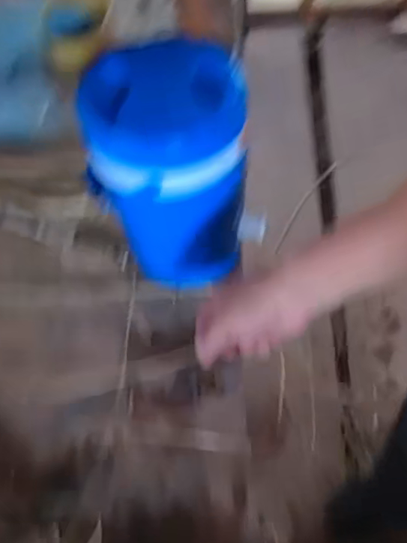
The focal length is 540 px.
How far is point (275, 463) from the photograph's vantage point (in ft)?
3.805

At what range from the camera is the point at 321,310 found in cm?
47.9

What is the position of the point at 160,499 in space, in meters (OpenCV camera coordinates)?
(-0.047, 0.248, 0.573)

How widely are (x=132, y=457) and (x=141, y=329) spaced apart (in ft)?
0.567

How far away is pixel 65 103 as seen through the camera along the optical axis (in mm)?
825

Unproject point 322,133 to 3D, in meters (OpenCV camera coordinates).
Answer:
(0.417, -0.481, 1.886)

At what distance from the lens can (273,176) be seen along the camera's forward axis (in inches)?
73.94

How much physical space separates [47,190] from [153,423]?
1.268 ft

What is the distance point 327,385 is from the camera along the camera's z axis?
3.996 ft

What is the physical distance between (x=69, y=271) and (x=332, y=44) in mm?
1462

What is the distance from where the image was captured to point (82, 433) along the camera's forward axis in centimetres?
60.1

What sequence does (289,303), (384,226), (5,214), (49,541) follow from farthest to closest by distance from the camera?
(5,214) → (49,541) → (289,303) → (384,226)

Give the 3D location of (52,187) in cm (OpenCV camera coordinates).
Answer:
(-21.8, -12.1, 79.5)

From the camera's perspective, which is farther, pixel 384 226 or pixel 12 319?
pixel 12 319

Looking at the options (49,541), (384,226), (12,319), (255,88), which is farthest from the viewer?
(255,88)

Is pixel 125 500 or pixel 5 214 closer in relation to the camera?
pixel 125 500

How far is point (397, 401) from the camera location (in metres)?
1.286

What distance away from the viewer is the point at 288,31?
1.908m

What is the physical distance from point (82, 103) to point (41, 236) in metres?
0.283

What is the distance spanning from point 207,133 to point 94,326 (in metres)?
0.301

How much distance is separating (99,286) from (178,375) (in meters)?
0.188

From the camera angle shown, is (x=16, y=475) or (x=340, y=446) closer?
(x=16, y=475)

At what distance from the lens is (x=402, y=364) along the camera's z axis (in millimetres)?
1378
